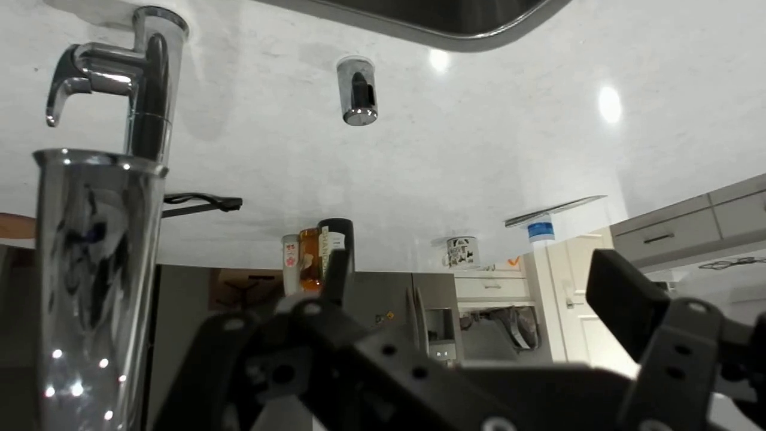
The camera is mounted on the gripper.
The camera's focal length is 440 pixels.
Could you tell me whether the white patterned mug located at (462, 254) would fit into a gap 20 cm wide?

yes

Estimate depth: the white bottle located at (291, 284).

approx. 116.9 cm

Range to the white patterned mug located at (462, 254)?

approx. 129.9 cm

